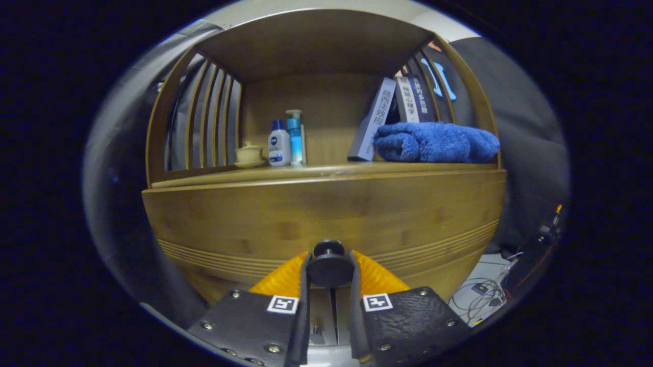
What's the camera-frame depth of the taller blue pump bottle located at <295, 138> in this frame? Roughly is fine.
around 41 centimeters

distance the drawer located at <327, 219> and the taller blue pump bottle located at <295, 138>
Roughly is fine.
around 34 centimeters

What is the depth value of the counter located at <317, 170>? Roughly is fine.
around 14 centimeters

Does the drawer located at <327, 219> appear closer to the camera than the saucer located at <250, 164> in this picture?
yes

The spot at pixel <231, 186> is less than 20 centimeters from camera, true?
yes

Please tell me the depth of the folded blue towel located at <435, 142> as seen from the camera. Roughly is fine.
around 15 centimeters

